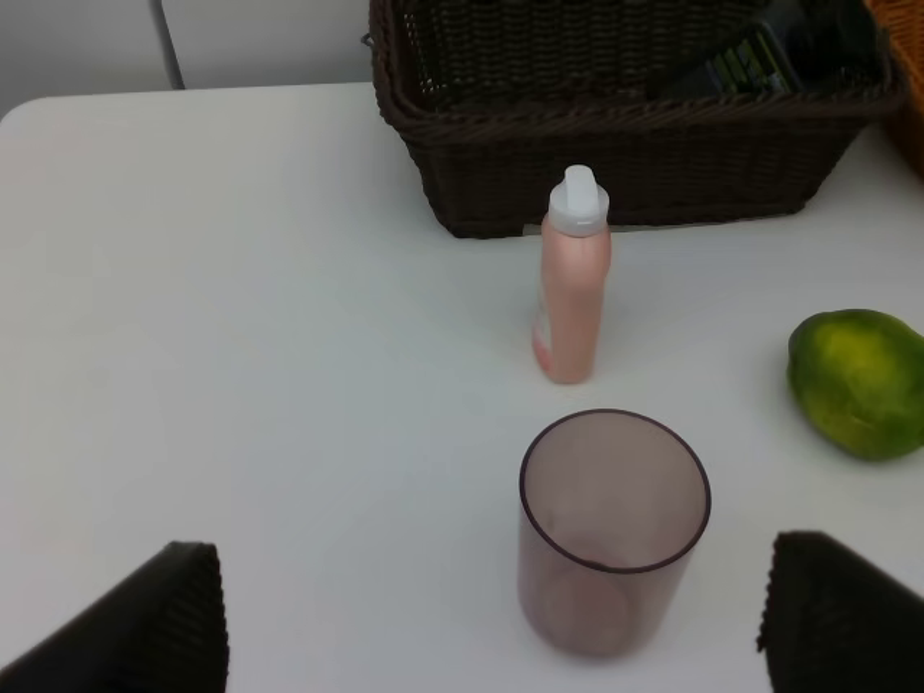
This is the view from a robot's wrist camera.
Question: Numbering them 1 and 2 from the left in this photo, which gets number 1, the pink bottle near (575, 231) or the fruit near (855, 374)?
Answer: the pink bottle

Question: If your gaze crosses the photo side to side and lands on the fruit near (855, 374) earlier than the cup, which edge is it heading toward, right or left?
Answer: left

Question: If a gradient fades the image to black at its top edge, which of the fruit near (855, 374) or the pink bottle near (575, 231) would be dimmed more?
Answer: the pink bottle

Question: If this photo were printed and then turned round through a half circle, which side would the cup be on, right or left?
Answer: left

